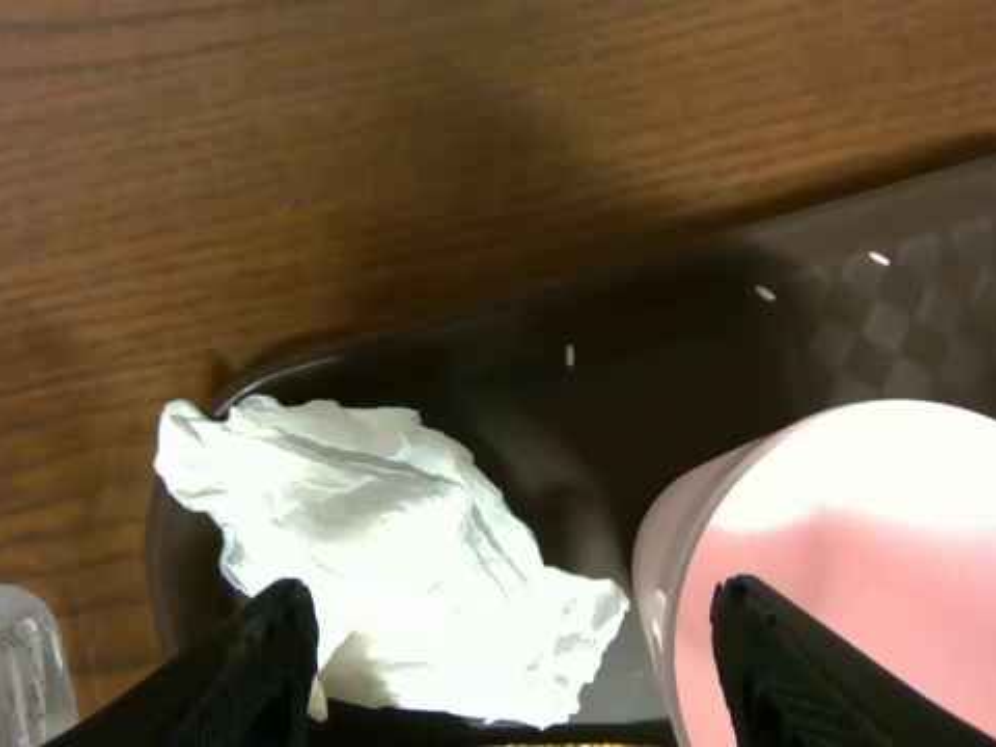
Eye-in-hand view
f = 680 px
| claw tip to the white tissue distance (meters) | 0.07 |
